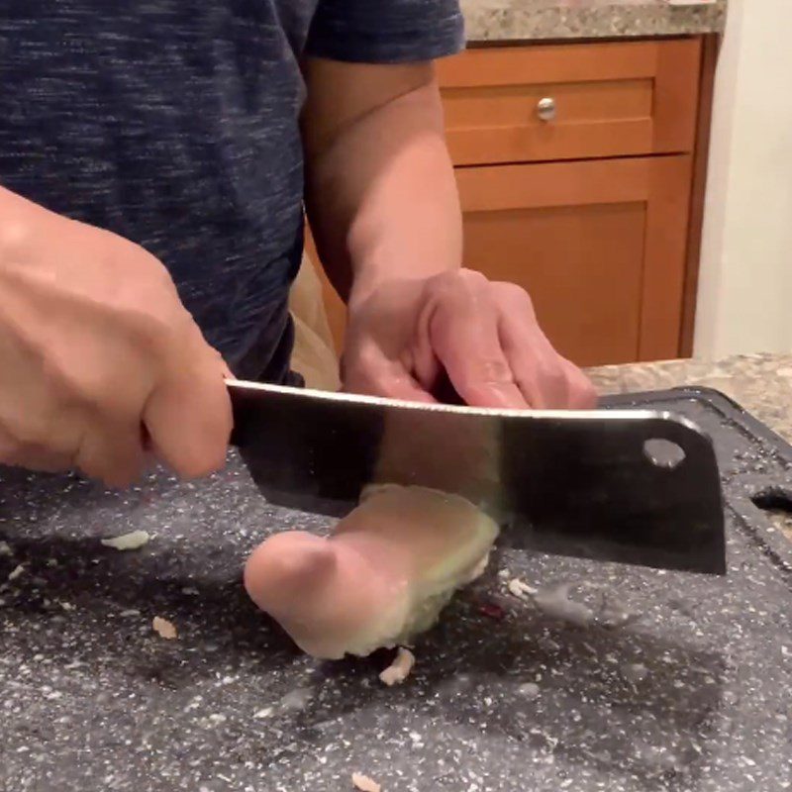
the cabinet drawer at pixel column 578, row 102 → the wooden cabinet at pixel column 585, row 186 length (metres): 0.13
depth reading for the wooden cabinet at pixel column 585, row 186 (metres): 2.64
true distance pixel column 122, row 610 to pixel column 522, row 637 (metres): 0.27
